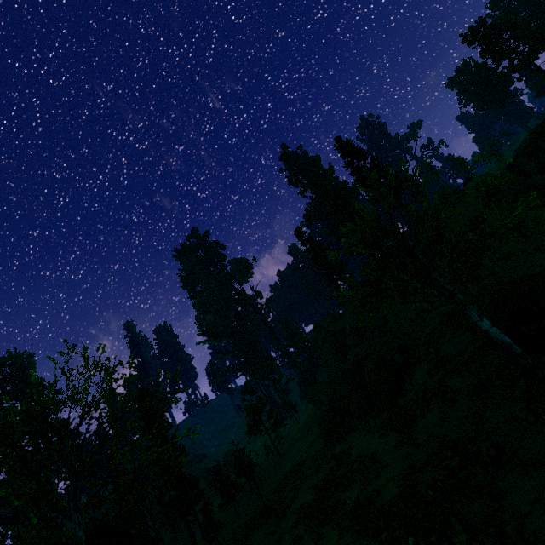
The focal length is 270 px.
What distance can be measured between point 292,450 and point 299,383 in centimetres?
3299

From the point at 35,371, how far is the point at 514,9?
4613 inches

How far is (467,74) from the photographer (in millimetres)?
69375

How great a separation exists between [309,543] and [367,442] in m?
8.50

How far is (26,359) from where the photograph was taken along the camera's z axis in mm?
73125

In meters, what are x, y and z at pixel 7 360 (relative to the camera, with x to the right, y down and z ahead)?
(-68.69, 22.82, 70.56)

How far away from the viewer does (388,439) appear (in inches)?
683

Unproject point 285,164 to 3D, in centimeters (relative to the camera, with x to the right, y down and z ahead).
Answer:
(331, -2698, 6825)

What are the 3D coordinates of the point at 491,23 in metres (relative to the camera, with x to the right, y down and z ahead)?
(33.65, -38.22, 41.81)

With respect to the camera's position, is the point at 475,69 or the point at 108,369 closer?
the point at 108,369

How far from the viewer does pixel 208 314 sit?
78.0m

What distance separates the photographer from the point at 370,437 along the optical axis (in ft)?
67.0

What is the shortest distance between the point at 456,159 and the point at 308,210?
4906cm

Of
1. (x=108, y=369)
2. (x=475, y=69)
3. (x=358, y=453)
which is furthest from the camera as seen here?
(x=475, y=69)

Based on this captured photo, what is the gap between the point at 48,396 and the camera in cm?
1695

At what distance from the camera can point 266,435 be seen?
2734 inches

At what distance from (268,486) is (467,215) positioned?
131ft

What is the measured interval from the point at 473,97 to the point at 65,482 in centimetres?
10061

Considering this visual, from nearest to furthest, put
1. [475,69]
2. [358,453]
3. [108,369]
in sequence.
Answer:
[108,369] < [358,453] < [475,69]

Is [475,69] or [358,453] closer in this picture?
[358,453]

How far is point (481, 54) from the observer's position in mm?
43594

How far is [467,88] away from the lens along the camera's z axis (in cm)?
6975
